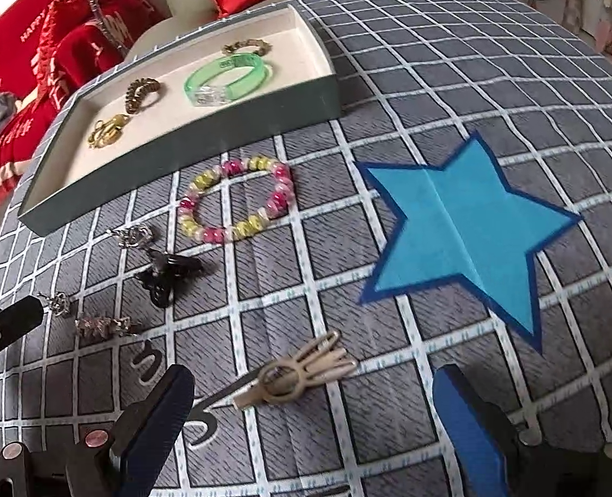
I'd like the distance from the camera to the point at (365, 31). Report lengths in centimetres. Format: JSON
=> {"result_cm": 29.3}
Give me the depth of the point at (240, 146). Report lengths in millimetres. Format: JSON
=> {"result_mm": 223}
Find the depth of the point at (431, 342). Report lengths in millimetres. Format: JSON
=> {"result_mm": 131}
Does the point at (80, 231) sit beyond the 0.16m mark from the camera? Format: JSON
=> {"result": true}
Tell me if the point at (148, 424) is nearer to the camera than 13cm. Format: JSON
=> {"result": true}
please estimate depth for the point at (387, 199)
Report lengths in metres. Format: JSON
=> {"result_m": 0.174}
